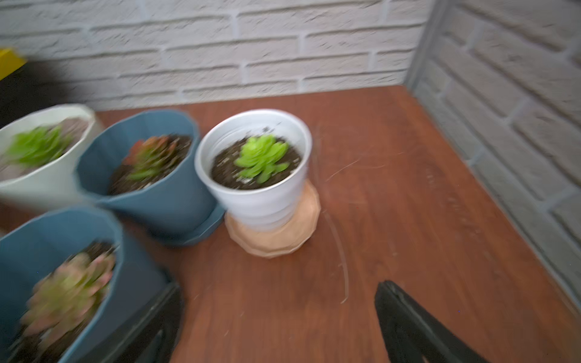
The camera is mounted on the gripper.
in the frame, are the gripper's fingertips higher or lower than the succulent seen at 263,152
lower
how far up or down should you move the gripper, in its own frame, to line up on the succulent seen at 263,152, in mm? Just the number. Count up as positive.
8
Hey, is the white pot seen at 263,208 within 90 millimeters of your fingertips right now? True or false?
false
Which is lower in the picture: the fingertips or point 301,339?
point 301,339
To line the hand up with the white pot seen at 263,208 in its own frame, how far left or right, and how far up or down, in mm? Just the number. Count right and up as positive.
(-20, -37)
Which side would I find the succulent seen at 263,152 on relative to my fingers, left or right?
left
